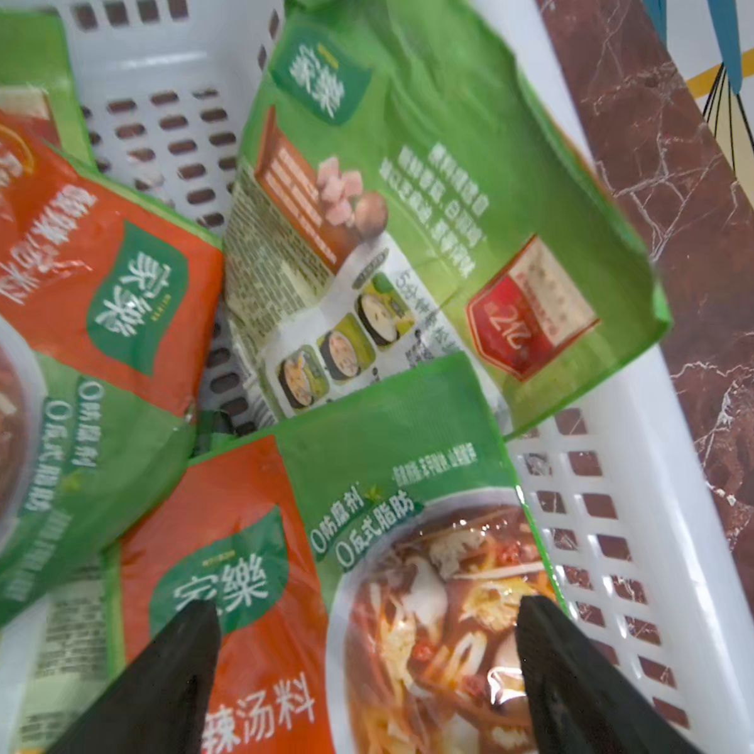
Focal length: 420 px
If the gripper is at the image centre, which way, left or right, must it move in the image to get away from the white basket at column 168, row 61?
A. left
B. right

B

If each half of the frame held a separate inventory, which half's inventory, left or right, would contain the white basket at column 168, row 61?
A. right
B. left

B

